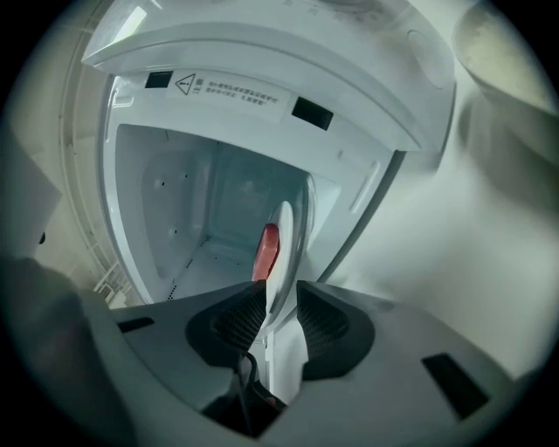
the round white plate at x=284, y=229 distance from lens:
5.5 inches
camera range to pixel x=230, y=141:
2.5 inches
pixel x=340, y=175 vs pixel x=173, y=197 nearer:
Pixel x=340, y=175
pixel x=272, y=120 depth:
2.4 inches
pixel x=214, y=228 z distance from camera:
14.2 inches
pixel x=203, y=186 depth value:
11.0 inches
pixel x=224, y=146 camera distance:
10.2 inches
